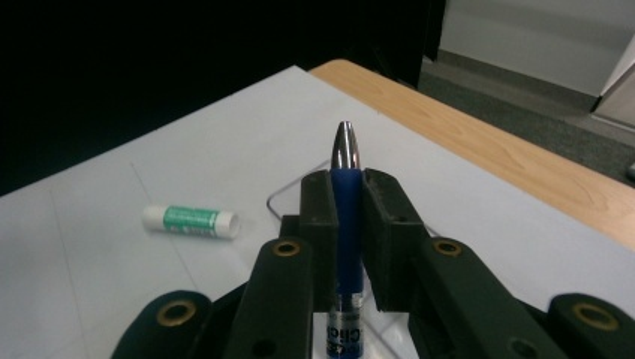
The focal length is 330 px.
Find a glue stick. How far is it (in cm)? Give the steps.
Position in the image: (189, 220)
Edges: (142, 215), (239, 226)
Span in the image = sqrt((239 - 142)^2 + (226 - 215)^2) = 98 px
True span ≈ 9.8 cm
Depth = focal length * true span / span in the image = 330 * 9.8 / 98 = 33.0 cm
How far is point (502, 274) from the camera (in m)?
0.265
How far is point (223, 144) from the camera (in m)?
0.428
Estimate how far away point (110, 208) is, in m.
0.366
